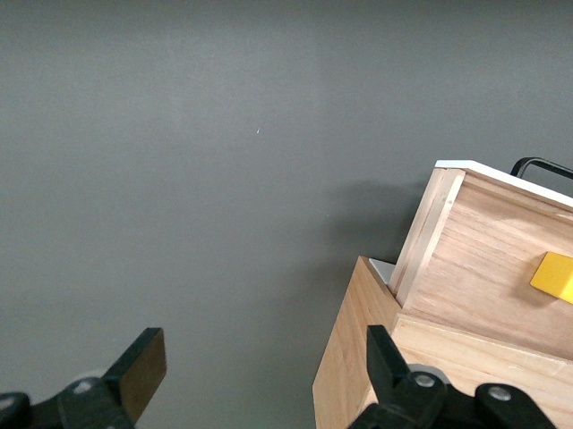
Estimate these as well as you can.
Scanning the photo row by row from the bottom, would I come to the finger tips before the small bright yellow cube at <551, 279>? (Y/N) Y
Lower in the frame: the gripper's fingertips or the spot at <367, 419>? the spot at <367, 419>
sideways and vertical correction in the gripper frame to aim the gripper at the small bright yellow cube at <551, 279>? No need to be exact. 33 centimeters right, 4 centimeters down
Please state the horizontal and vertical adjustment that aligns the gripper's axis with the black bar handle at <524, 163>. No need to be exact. 27 centimeters right, 10 centimeters up
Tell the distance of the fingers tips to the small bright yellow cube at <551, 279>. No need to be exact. around 42 centimeters
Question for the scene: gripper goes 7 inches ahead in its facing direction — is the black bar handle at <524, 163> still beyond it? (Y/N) Y
